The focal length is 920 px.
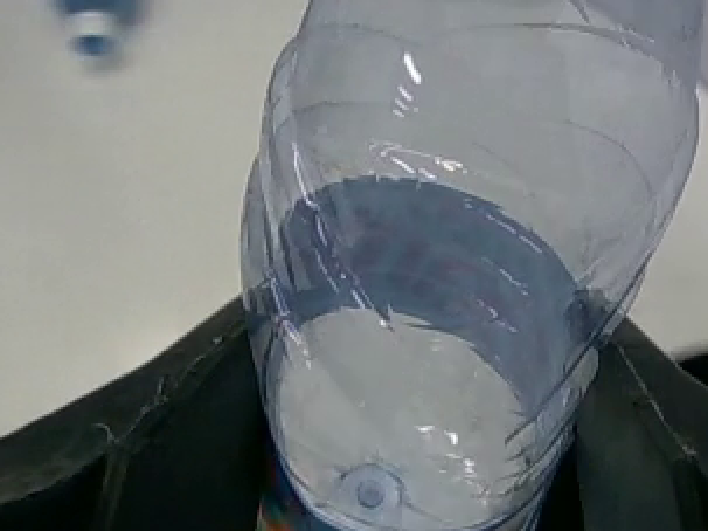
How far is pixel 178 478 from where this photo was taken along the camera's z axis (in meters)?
0.096

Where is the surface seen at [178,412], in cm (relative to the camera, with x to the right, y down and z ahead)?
(-1.8, 1.5, 9.8)

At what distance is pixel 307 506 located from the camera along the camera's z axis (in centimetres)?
12.5

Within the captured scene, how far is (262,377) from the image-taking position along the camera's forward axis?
129mm

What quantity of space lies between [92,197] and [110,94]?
0.095 metres

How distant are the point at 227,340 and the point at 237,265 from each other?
53.0 cm

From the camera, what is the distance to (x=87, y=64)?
2.446 ft

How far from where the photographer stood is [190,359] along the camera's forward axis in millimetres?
115

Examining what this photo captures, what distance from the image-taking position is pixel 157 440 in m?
0.090

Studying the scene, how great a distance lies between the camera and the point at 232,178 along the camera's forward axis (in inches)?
26.87

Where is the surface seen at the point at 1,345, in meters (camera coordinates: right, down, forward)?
(-0.228, 0.050, 0.632)

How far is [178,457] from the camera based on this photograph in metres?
0.096

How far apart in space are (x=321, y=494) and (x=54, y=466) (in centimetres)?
4.8

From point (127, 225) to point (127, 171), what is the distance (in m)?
0.047

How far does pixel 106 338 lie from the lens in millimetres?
629

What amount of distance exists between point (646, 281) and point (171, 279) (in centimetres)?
32.5

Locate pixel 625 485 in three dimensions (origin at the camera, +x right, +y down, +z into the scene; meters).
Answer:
(0.027, 0.022, 0.091)

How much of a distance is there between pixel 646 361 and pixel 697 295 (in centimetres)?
54.2
